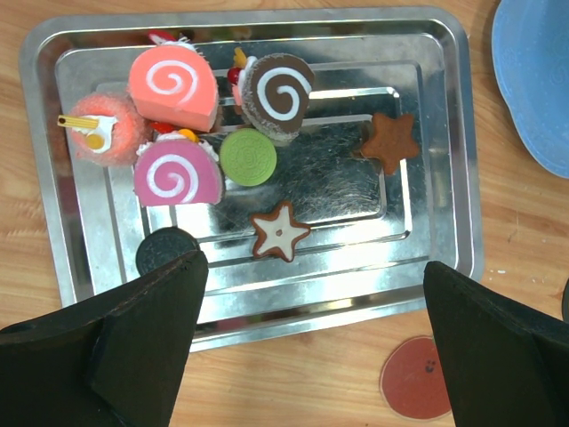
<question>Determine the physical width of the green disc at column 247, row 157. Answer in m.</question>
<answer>0.045</answer>
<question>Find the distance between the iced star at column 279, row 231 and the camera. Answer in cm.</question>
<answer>30.9</answer>
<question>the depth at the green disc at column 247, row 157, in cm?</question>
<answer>30.1</answer>
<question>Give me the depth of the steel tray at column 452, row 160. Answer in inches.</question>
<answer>13.6</answer>
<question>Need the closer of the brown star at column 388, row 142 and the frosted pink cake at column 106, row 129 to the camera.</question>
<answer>frosted pink cake</answer>
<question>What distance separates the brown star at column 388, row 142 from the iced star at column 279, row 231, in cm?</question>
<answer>11.4</answer>
